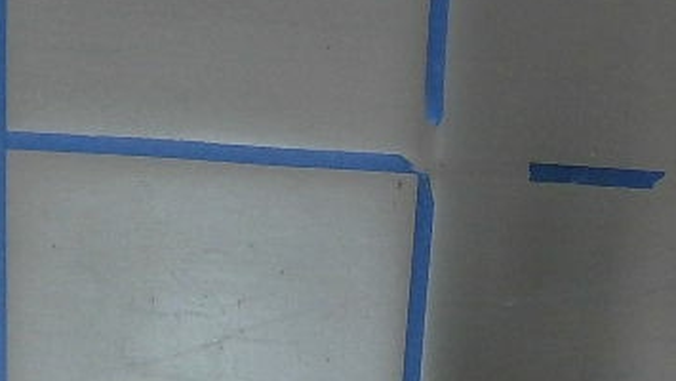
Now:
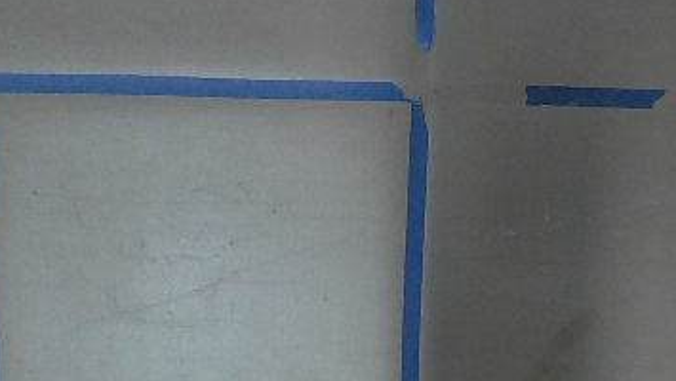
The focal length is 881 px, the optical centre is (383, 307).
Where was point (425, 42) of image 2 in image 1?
[434, 118]
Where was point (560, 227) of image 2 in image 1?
[560, 300]
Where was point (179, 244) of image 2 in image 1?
[189, 301]
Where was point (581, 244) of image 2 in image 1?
[580, 318]
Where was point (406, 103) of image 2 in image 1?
[413, 175]
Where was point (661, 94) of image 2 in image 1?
[661, 175]
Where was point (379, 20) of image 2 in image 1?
[391, 95]
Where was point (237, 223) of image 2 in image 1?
[245, 283]
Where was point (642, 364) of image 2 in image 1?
out of view
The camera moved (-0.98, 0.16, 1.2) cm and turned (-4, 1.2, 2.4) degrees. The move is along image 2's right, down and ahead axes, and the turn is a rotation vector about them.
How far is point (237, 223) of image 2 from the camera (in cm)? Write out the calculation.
Same point in image 1: (245, 283)
Lens distortion: small
With the camera's turn undone = (245, 283) rotated by (4, -1.2, -2.4) degrees = (223, 227)
Disparity in x = 223 - 237 = -14 px
Pixels from centre = 223 - 383 = -160 px
Depth = (focal length * move right - pixels from centre * move ahead) / disparity = (881 * (-0.98) - (-160) * 1.2) / (-14) = (-863.38 - (-192)) / (-14) = -671.38 / (-14) = 48.0 cm
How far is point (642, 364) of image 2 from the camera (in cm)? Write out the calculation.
Same point in image 1: out of view, so can't triangulate
Depth by eye: about 50.3 cm
